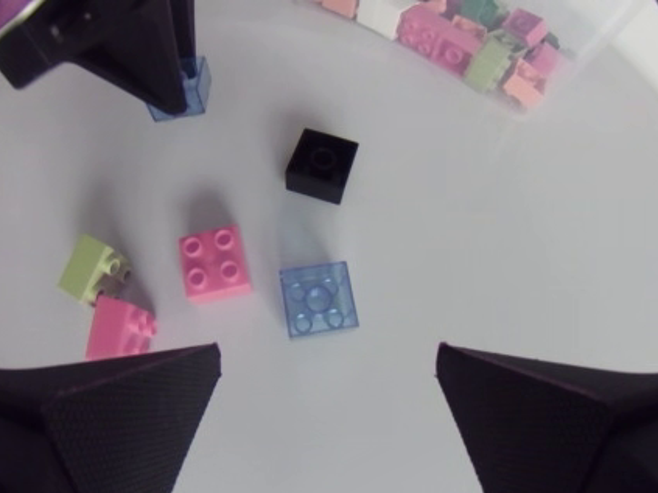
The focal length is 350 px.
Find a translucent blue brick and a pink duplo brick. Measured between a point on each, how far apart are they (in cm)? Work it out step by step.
Translucent blue brick: pixel (321, 311), depth ≈ 16.1 cm
Pink duplo brick: pixel (525, 24), depth ≈ 16.3 cm
Difference in the image plane ≈ 21.7 cm
Depth difference = 16.3 − 16.1 = 0.2 cm
Distance = √(difference in the image plane² + depth difference²) = √(21.7² + 0.2²) = 21.7 cm
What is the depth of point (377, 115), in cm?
22.2
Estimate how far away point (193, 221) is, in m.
0.19
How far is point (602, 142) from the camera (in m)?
0.25
